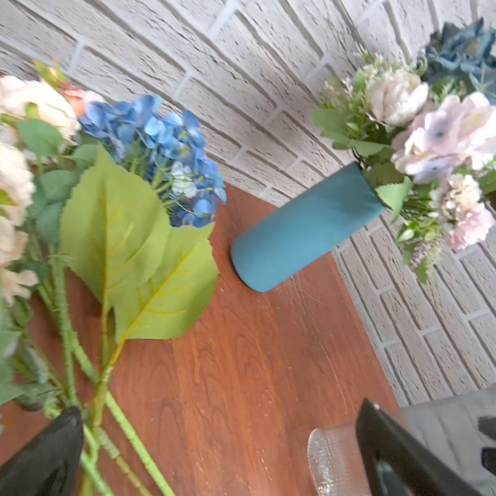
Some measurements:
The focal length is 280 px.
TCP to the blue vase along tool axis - 28.8 cm
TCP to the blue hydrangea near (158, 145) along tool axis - 27.2 cm
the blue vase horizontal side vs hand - right
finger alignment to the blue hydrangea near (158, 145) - left by 6.7 cm, up by 5.4 cm
